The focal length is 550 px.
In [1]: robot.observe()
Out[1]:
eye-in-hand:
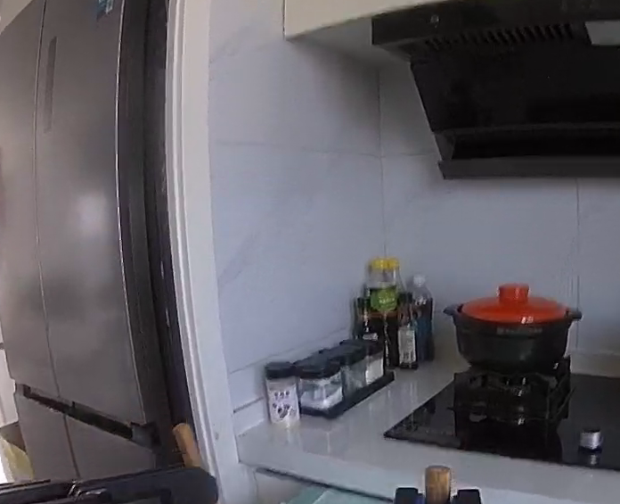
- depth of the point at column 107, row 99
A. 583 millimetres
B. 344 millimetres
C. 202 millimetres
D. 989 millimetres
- D.
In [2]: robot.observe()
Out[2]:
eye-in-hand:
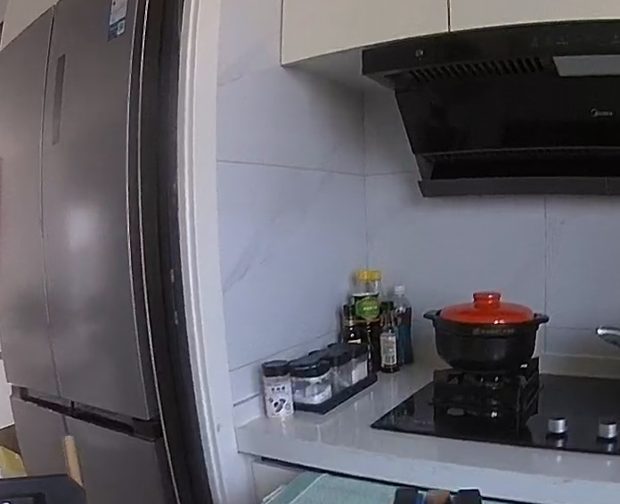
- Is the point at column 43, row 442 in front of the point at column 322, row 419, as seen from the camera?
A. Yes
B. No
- B.
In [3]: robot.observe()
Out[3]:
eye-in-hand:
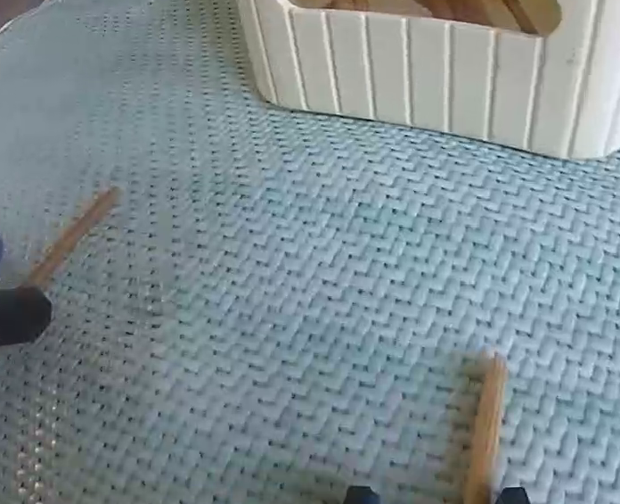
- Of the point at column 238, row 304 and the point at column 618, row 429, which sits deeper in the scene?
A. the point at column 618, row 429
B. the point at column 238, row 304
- B.
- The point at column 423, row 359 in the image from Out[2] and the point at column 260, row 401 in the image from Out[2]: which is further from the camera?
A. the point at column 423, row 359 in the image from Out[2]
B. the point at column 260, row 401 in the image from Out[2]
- A.
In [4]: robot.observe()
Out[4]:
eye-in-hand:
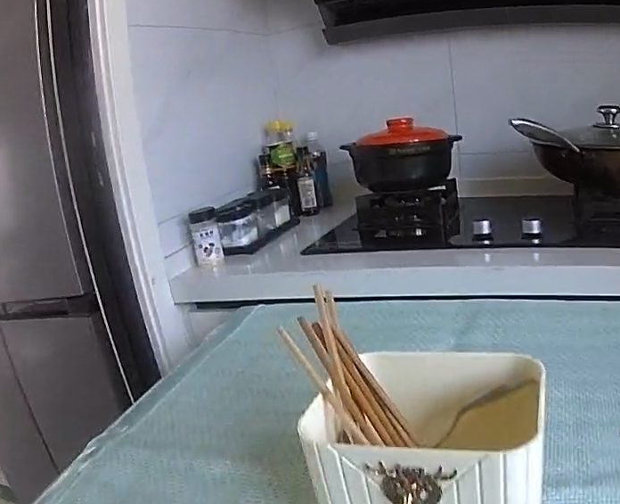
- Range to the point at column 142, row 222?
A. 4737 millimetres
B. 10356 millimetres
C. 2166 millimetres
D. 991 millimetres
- D.
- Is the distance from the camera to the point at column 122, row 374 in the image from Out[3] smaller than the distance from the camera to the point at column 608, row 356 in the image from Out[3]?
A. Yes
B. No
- B.
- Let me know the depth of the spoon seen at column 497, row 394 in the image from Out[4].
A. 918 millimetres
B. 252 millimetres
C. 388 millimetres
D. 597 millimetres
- C.
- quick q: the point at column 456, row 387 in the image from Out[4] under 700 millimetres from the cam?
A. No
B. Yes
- B.
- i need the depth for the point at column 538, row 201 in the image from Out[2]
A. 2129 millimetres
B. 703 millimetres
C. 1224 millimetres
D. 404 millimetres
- C.
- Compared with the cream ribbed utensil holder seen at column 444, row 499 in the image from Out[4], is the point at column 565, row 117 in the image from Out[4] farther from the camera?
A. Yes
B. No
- A.
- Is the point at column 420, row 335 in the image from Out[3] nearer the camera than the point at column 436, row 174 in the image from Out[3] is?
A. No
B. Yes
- B.
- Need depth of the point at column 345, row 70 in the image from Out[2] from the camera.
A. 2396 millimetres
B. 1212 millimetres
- B.
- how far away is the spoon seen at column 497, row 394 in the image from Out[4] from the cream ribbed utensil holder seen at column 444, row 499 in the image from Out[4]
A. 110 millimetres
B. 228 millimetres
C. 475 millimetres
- A.
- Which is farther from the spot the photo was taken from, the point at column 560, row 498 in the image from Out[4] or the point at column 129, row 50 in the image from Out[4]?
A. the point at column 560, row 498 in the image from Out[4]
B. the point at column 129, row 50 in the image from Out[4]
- B.
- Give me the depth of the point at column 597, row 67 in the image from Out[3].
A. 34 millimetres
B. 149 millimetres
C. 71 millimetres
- B.
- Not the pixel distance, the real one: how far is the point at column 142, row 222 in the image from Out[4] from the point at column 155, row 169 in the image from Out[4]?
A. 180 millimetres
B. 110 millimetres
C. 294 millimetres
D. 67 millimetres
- B.
